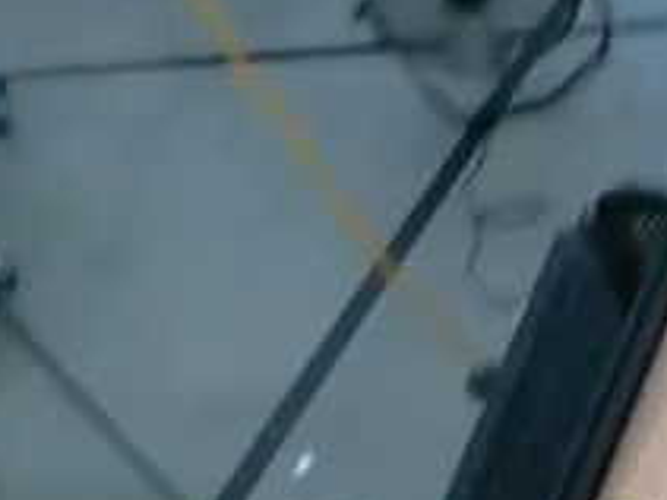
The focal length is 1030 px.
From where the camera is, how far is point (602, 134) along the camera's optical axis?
2489mm

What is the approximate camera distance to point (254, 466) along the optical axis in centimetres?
208.1

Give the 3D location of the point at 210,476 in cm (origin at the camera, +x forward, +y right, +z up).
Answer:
(213.4, -23.7, -45.4)

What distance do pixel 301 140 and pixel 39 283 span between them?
0.805 meters

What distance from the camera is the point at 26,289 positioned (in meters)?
3.069

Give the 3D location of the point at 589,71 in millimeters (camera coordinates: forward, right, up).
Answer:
(2752, 688, 486)

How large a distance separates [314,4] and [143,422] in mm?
1968

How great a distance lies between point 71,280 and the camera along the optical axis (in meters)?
3.008

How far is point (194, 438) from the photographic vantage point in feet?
7.376

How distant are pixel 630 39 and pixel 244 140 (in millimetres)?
1174

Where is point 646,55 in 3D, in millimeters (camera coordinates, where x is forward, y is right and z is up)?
(2697, 830, 527)

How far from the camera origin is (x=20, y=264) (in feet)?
10.489

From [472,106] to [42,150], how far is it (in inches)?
63.48

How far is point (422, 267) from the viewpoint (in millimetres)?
2371

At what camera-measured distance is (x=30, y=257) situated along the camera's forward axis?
321.2 cm

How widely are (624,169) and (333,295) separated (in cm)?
73.5

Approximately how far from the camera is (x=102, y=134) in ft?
12.131
